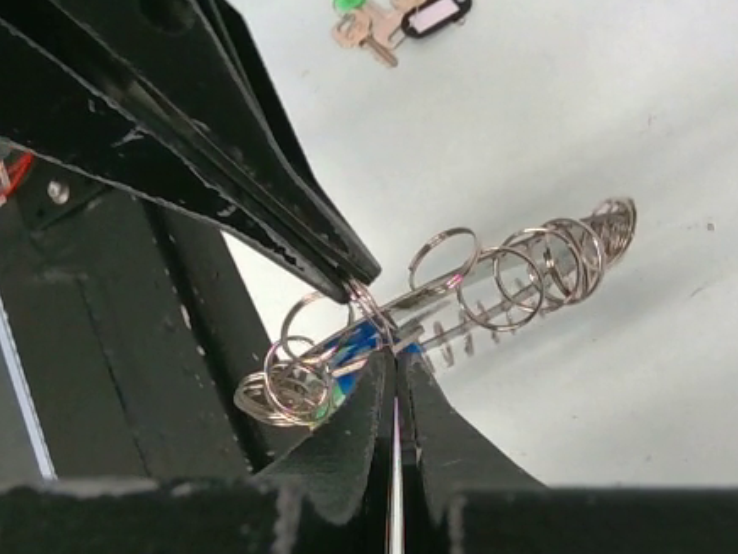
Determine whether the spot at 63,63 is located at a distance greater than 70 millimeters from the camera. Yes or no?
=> Yes
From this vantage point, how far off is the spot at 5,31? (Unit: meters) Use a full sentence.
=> The estimated depth of the spot at 5,31 from the camera is 0.104 meters.
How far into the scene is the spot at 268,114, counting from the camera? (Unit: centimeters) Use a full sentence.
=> The camera sees the spot at 268,114 at a depth of 17.1 centimeters.
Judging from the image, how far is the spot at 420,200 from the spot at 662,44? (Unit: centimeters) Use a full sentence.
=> The straight-line distance between the spot at 420,200 and the spot at 662,44 is 16.6 centimeters.
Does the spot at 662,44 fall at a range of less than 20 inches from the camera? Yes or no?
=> Yes
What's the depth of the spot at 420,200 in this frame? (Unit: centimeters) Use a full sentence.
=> The spot at 420,200 appears at a camera distance of 39.5 centimeters.
